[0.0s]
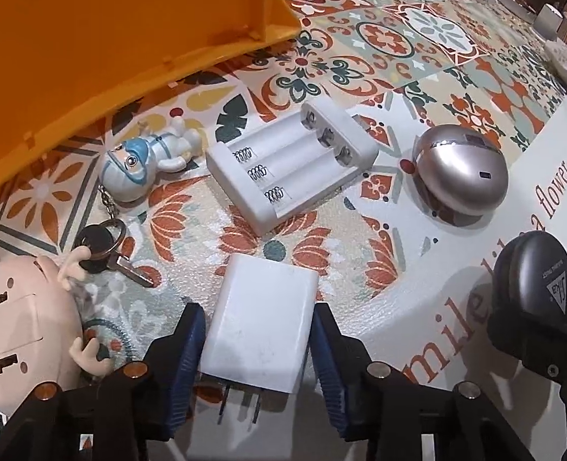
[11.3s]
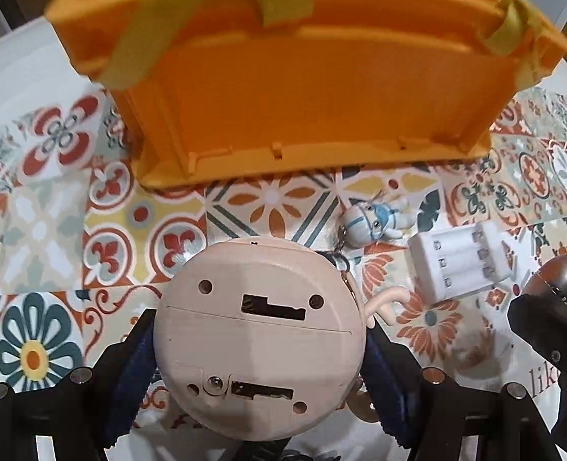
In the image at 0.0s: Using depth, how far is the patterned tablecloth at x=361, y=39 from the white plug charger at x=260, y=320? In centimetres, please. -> 22.5
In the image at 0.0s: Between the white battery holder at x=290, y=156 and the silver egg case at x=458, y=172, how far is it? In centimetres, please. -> 8.6
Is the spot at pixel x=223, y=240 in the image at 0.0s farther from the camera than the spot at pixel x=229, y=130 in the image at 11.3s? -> no
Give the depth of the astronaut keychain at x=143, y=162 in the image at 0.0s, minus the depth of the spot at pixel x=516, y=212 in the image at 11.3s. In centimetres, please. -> -10.1
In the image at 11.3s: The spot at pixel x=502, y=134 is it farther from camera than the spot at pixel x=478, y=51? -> yes
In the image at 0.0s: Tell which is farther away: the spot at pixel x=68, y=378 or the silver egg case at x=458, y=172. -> silver egg case at x=458, y=172
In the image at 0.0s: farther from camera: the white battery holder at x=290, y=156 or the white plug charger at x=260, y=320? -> white battery holder
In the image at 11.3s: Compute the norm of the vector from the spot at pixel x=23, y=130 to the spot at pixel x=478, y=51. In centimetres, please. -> 38.6
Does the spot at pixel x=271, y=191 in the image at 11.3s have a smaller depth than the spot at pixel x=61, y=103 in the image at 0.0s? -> no
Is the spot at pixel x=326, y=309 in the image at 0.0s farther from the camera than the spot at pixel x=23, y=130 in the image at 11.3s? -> no
